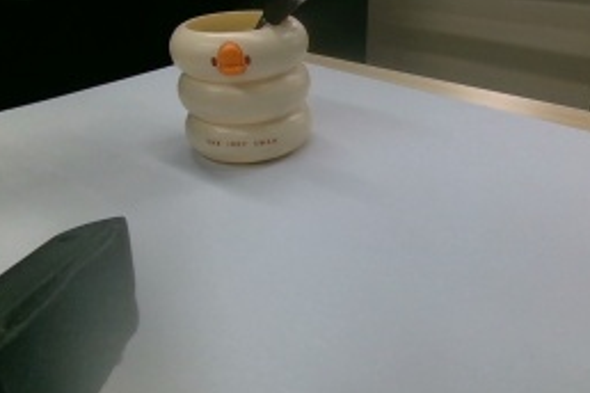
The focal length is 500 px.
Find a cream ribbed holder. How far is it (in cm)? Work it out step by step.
Pixel: (241, 85)
Edges: (179, 89), (307, 83)
Size in pixels = √((307 − 179)² + (89 − 83)²) = 128 px
Real size ≈ 9.4 cm
Distance = focal length × real size ÷ size in pixels = 500 × 9.4 ÷ 128 = 36.7 cm
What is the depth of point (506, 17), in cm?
146.0
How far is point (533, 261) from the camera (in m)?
0.267
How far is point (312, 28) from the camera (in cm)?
132.5
